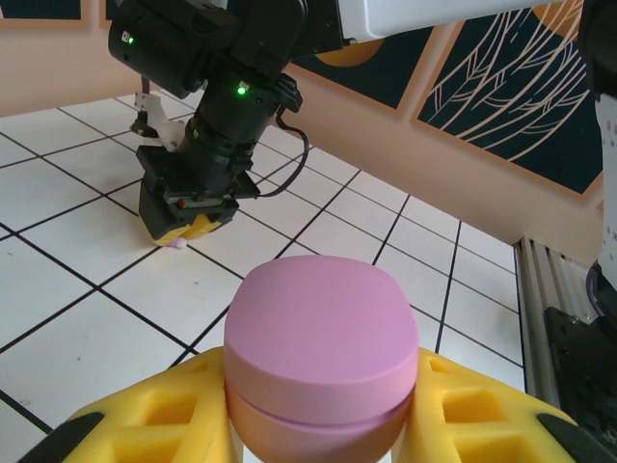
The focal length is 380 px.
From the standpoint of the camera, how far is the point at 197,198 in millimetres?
324

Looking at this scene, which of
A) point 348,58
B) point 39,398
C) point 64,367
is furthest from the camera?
point 348,58

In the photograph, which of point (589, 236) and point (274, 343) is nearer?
point (274, 343)

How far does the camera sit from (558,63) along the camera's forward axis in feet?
1.906

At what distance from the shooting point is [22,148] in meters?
0.449

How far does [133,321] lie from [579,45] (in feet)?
1.390

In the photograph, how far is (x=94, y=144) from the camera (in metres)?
0.502

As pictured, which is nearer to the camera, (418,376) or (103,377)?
(418,376)

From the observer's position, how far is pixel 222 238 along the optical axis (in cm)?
43.5

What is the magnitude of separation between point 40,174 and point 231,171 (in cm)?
25.2

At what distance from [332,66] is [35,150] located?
504 millimetres

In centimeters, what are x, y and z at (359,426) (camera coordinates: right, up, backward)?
(0.9, -3.3, -6.4)

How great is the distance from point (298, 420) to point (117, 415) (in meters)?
0.030

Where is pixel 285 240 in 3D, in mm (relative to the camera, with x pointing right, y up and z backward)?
(-25, -9, -469)

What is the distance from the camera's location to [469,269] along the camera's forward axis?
55.1 centimetres

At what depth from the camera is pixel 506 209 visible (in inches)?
27.63

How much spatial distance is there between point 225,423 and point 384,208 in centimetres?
57.5

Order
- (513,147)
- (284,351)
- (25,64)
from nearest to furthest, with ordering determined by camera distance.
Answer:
1. (284,351)
2. (25,64)
3. (513,147)

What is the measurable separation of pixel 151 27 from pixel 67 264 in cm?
21.6

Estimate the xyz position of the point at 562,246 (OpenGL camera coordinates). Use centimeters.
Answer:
(46.8, -2.3, -69.1)

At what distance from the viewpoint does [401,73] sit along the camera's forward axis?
674 mm

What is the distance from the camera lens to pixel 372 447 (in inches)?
2.68
